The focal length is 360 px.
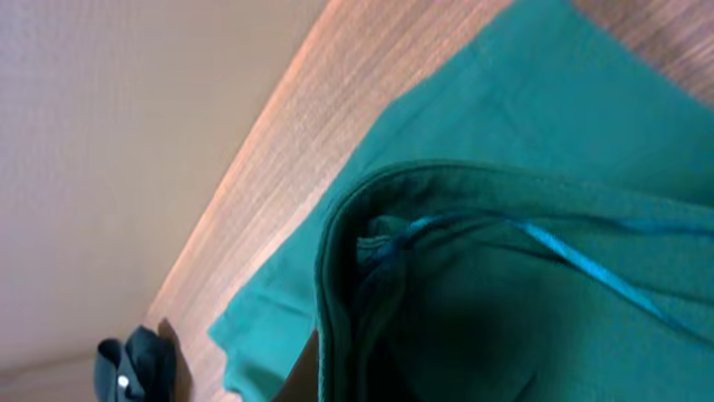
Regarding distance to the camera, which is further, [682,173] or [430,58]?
[430,58]

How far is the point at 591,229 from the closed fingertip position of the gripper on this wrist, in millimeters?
123

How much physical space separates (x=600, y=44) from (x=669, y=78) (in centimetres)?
3.0

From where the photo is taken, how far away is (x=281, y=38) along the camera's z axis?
0.348 m

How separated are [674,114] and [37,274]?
71.7 cm

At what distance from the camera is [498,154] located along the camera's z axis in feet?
0.639

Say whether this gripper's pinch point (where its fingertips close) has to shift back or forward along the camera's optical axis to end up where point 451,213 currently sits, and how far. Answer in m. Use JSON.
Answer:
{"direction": "forward", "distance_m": 0.088}

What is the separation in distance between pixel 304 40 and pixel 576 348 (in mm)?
333

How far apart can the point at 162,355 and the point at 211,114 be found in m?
0.428

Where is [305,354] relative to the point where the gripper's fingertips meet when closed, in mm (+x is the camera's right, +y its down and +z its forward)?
(-9, -5, -24)

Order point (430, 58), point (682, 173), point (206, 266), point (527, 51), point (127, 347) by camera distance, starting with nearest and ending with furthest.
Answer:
1. point (682, 173)
2. point (527, 51)
3. point (430, 58)
4. point (206, 266)
5. point (127, 347)

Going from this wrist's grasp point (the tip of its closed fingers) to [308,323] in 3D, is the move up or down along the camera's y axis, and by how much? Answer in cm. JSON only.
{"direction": "down", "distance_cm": 7.3}

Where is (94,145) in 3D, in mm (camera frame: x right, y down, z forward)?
(-275, -58, 380)

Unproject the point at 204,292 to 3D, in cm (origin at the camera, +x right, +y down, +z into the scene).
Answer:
(-21.3, 13.2, 51.7)

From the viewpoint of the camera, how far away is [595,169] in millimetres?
160

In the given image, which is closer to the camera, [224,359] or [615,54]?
[615,54]

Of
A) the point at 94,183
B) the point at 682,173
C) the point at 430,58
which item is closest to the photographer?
the point at 682,173

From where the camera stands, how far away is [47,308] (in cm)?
61.0

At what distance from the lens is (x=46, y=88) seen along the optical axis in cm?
31.7

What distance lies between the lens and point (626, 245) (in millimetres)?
148

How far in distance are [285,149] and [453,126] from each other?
20.4 cm

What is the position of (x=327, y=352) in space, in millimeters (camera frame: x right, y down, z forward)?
(-5, 30, 70)

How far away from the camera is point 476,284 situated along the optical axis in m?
0.186

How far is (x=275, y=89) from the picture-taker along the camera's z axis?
397 mm

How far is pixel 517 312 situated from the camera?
0.177m

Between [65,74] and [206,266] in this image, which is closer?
[65,74]

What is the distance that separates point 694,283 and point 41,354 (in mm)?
1030
